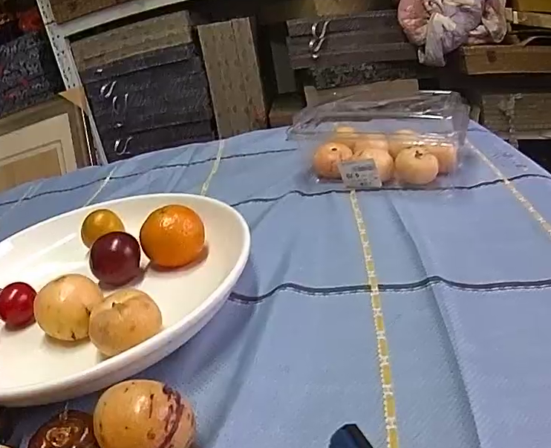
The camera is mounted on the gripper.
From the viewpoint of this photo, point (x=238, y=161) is 57.9 cm away.
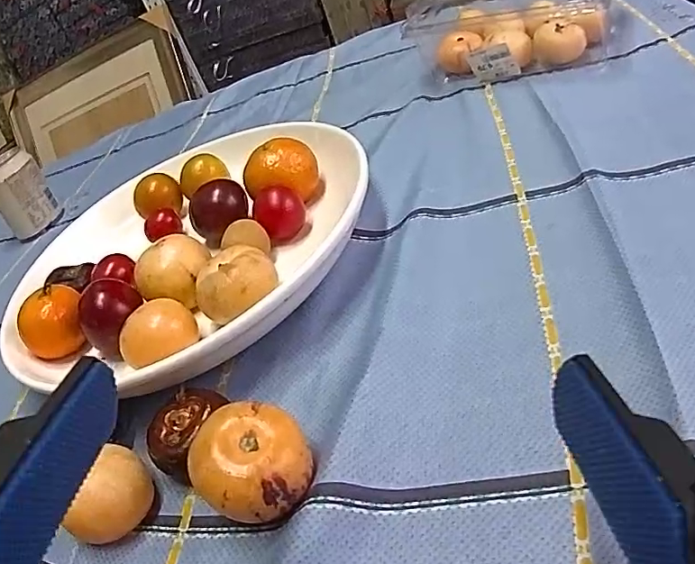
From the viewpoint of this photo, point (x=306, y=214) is 34.7 cm away.
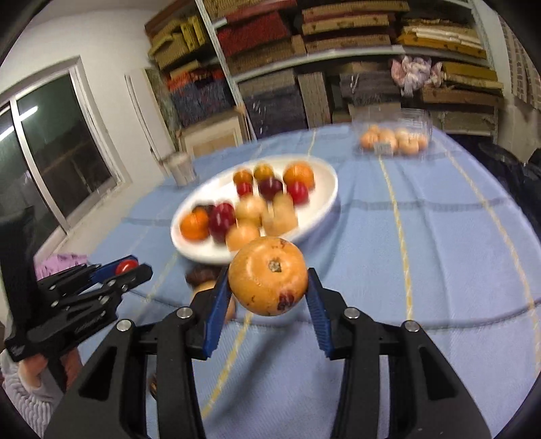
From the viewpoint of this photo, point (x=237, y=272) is 11.0 cm away.
